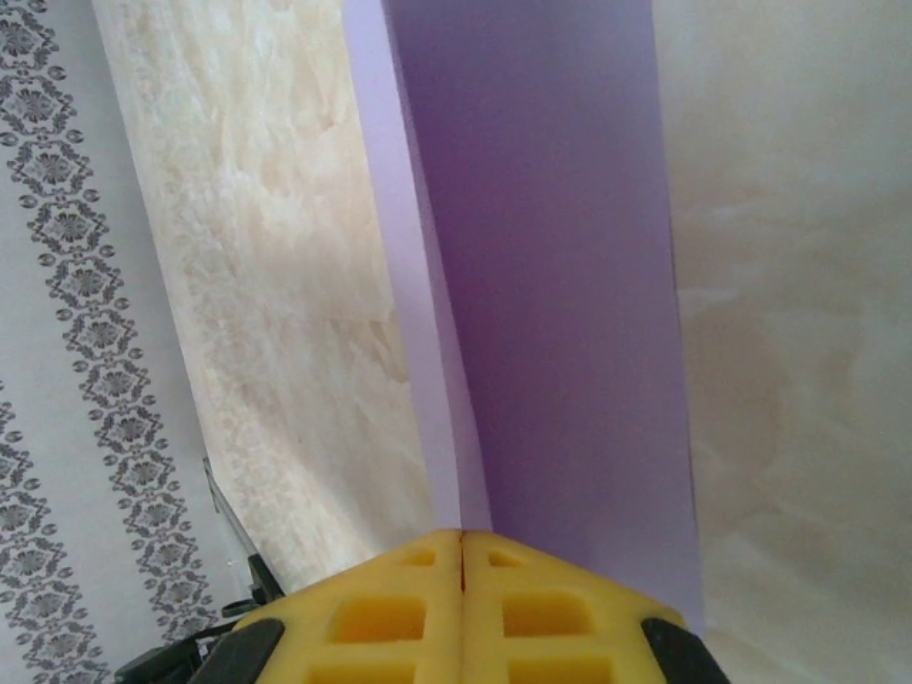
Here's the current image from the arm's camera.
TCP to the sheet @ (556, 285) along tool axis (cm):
3.9
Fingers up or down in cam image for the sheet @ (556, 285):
up
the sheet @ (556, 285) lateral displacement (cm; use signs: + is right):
2.0
